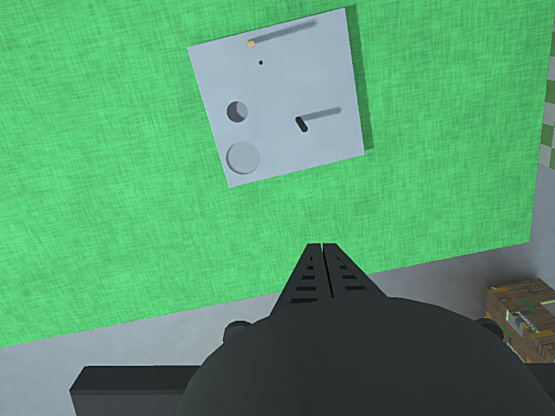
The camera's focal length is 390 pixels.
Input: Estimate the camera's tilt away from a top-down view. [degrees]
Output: Approximately 25°
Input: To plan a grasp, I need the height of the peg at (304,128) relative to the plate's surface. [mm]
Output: Approximately 46mm
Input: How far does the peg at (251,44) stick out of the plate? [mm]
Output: Approximately 69mm
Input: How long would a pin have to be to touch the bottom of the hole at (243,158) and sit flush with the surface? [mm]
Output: Approximately 3mm
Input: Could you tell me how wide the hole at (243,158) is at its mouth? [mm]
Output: Approximately 39mm
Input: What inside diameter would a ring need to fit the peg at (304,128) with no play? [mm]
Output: Approximately 7mm
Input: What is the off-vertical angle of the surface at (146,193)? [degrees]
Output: Approximately 90°
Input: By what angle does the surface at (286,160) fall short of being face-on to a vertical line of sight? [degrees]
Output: Approximately 0°
